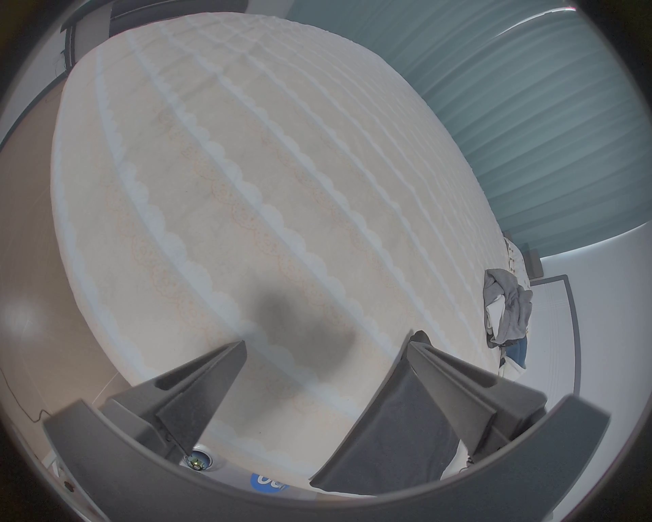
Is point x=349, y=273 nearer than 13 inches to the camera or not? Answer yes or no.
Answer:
yes
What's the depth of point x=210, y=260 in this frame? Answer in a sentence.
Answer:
The depth of point x=210, y=260 is 4.6 inches.
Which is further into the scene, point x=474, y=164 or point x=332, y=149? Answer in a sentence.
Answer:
Out of point x=474, y=164 and point x=332, y=149, the one further from the camera is point x=474, y=164.
